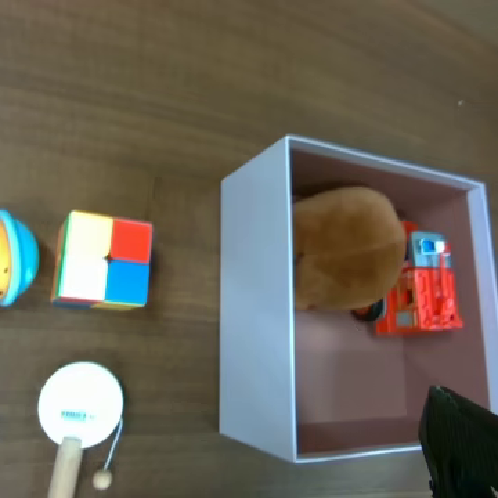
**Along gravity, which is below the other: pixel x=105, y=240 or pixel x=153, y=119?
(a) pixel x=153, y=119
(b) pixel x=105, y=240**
(a)

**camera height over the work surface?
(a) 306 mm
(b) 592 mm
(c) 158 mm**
(a)

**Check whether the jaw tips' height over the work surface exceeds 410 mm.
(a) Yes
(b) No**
(b)

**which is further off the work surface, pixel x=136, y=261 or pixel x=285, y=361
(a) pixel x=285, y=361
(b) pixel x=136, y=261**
(a)

